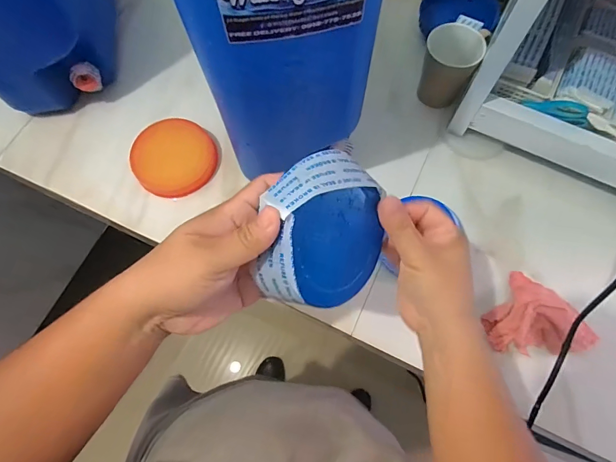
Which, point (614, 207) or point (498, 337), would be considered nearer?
point (498, 337)

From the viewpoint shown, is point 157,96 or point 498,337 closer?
point 498,337

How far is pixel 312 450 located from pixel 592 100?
525 millimetres

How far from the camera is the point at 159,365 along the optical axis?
5.438 feet

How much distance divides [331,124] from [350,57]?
84mm

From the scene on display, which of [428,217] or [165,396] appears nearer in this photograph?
[428,217]

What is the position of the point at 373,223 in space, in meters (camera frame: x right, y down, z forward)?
(0.058, -0.007, 0.327)

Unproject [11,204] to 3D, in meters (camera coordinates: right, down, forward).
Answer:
(-0.642, -0.057, 0.826)

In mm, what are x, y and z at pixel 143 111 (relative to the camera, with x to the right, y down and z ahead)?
(-258, -188, 594)

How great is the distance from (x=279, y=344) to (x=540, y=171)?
1394 mm

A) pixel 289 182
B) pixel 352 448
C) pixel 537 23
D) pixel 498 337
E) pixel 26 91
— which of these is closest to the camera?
pixel 289 182

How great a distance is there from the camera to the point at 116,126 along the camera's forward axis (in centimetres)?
58.8

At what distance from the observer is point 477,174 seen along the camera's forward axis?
566 millimetres

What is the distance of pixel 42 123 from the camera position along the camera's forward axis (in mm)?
603

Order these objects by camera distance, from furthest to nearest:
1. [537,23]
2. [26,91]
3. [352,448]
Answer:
[26,91] > [537,23] > [352,448]

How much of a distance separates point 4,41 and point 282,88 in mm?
441

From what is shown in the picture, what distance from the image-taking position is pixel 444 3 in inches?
24.02

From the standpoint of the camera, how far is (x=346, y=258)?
31.2 centimetres

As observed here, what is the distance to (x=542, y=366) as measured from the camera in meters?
0.462

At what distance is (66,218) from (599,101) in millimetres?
1102

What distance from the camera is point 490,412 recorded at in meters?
0.296

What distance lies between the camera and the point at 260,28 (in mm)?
280

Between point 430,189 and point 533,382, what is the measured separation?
11.36 inches
